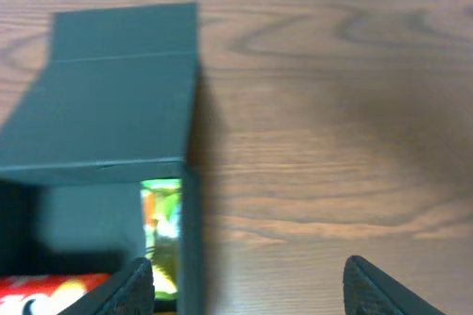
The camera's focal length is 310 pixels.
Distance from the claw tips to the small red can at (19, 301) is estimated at 28 cm.
